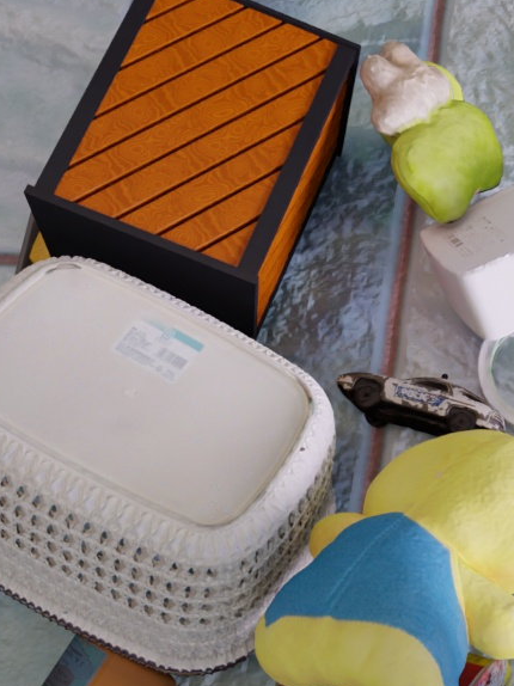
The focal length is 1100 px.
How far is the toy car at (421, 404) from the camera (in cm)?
70.4
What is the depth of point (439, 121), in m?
0.69
